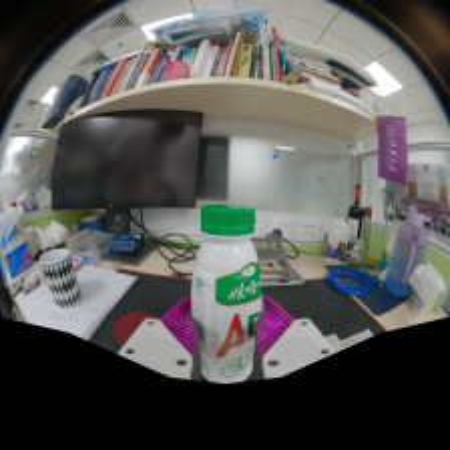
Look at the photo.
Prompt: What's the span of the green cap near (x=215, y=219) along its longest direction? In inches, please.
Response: 1.2 inches

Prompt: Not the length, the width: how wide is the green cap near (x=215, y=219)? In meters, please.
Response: 0.017 meters

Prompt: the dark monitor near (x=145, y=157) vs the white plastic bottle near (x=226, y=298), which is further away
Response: The dark monitor

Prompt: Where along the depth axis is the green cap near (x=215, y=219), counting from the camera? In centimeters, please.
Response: 9.9 centimeters

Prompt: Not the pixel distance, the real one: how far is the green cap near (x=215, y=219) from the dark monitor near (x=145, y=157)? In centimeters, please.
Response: 49.4 centimeters

